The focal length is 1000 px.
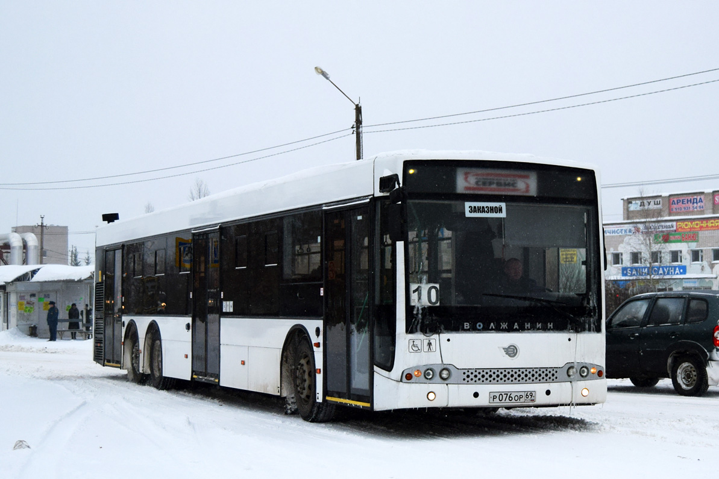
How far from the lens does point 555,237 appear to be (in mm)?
11133

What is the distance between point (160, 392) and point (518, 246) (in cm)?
901

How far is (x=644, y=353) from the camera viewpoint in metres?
16.7

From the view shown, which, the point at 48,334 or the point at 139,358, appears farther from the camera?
the point at 48,334

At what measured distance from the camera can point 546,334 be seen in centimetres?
1097

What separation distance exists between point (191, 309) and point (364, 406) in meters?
6.39

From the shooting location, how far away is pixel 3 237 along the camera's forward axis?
72438mm

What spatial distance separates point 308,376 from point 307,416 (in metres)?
0.50

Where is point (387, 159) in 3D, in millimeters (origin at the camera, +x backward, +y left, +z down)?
(-10961, -311, -874)

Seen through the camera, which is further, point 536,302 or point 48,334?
point 48,334

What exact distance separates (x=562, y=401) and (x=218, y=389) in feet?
30.5

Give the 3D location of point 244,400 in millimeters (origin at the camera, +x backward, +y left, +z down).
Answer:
(-16297, 1870, 2637)

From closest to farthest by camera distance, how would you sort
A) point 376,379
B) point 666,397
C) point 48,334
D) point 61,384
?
point 376,379
point 666,397
point 61,384
point 48,334

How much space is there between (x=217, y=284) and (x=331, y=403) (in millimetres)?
4074

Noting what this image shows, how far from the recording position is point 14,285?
1795 inches

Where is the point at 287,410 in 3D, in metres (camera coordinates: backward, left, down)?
(-13.31, 0.96, 2.27)

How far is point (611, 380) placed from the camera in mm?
20828

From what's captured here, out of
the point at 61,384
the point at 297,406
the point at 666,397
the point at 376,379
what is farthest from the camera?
the point at 61,384

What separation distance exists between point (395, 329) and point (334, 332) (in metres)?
1.35

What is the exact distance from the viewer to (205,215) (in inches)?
643

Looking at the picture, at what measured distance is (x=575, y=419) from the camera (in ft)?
41.1

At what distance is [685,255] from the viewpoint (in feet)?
252
